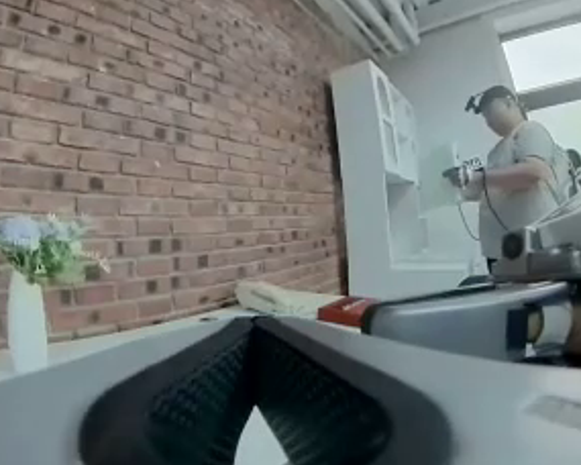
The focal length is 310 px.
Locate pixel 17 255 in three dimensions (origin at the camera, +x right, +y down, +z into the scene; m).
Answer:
(-0.469, 0.062, 0.420)

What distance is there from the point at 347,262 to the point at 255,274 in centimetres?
81.0

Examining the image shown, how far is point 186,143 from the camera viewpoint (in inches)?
37.77

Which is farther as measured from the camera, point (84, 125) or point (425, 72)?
point (425, 72)

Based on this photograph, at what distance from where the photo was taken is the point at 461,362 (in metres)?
0.08

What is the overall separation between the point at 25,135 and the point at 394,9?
234.8 centimetres

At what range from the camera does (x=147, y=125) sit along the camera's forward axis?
835 mm

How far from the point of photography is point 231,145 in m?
1.13

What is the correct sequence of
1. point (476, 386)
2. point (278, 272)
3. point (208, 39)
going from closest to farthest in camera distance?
point (476, 386) < point (208, 39) < point (278, 272)

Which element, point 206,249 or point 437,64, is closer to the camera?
point 206,249

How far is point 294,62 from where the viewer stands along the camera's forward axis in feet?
4.96

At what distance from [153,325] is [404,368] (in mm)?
924

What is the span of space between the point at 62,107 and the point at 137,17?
42.6cm

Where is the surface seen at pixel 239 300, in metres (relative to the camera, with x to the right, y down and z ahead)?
(-0.170, 0.237, 1.052)

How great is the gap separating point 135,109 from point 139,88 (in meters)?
0.07

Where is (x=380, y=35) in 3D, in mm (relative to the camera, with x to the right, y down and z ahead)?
(807, -1610, 2242)

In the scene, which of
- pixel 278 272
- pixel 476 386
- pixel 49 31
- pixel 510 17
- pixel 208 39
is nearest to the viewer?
pixel 476 386

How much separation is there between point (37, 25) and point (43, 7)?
6.6 cm

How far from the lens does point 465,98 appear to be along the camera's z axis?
2.28m

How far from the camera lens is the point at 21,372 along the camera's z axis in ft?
1.45

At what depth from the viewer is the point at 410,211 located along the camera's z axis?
83.15 inches

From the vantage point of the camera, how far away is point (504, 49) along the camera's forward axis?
7.399 ft

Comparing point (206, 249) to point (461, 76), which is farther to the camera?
point (461, 76)
